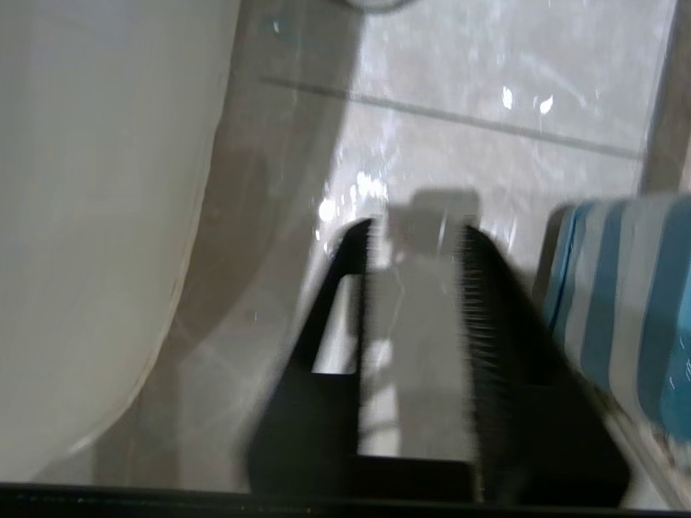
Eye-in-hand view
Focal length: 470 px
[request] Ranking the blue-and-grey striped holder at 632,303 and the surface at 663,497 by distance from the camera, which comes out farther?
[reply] the surface at 663,497
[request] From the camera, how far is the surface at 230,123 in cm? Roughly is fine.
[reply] 32 centimeters
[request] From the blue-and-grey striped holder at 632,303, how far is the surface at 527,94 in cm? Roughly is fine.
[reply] 18 centimeters
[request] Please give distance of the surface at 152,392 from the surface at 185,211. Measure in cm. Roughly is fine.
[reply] 14 centimeters
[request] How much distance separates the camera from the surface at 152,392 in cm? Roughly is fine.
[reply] 35 centimeters
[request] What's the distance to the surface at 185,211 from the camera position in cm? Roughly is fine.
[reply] 31 centimeters
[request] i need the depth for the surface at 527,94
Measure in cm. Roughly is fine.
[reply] 32 centimeters
